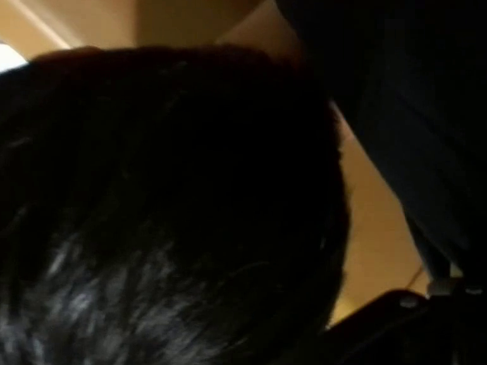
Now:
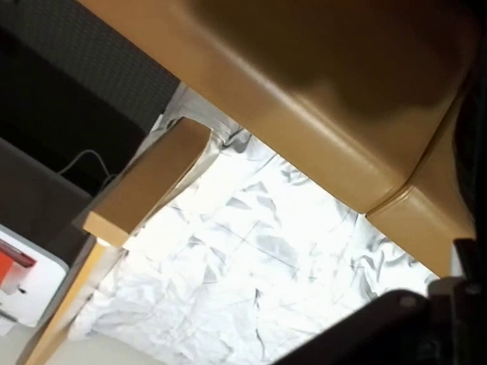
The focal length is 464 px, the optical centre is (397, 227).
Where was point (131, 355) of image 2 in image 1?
out of view
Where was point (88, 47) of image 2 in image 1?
out of view
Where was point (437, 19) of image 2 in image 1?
out of view
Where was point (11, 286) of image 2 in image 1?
out of view
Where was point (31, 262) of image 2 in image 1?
out of view
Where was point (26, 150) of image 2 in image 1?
out of view
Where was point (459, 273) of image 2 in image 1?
on the gripper
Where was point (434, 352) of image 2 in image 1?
on the gripper
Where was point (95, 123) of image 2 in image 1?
out of view
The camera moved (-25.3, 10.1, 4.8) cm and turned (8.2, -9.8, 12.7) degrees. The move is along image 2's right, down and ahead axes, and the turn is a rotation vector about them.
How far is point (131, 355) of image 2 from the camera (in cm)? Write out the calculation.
Match in image 1: out of view, so can't triangulate
Estimated depth ≈ 189.4 cm
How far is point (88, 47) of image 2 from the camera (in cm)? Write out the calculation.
Match in image 1: out of view, so can't triangulate
Estimated depth ≈ 177.8 cm
